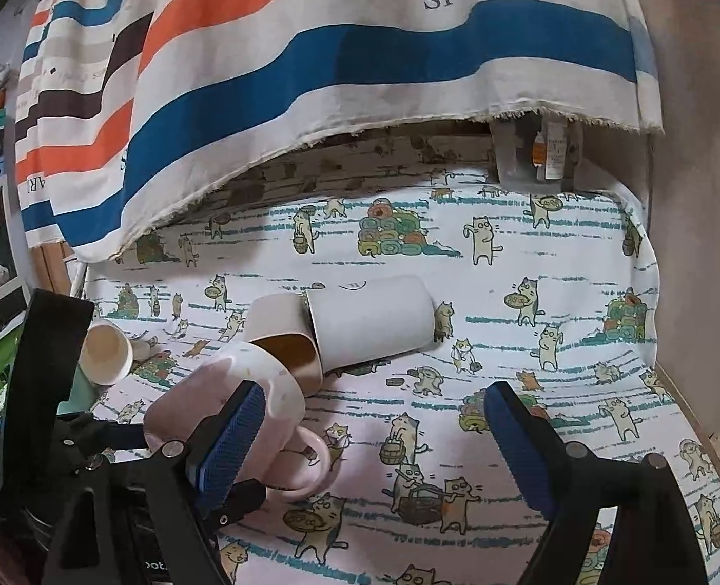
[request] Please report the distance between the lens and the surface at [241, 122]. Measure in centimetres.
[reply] Around 28.8 centimetres
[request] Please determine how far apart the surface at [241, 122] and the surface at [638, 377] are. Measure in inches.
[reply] Around 19.5 inches
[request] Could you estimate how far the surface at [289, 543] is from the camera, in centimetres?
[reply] Around 14.1 centimetres
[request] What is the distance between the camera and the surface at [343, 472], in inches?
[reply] Around 7.6 inches
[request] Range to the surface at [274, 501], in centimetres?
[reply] Around 17.0 centimetres
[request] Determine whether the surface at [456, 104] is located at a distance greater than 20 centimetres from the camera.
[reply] Yes
